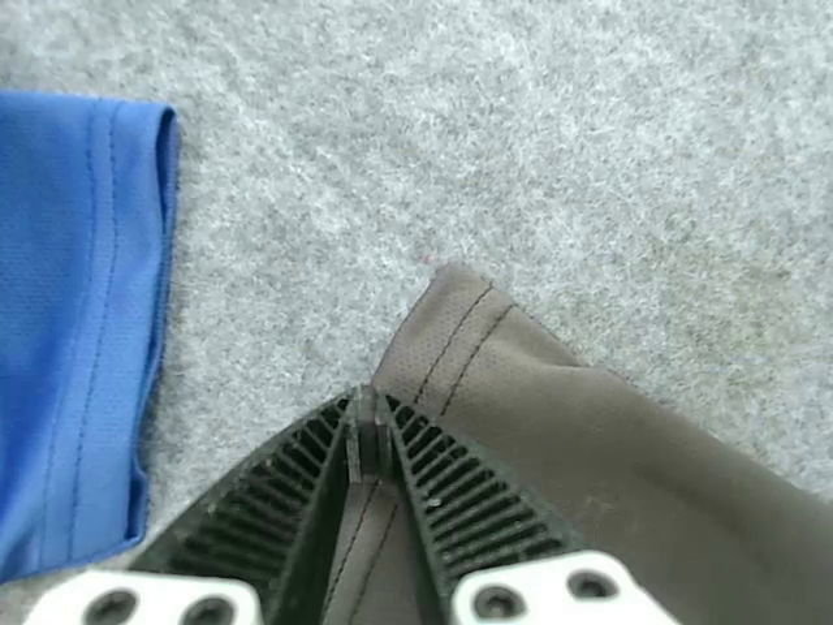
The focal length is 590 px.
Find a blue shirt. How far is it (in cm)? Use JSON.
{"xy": [65, 300], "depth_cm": 13.3}
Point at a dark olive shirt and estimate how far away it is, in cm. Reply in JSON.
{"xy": [586, 456], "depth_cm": 14.0}
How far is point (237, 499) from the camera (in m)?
0.09
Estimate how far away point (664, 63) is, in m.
0.15
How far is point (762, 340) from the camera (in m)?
0.15
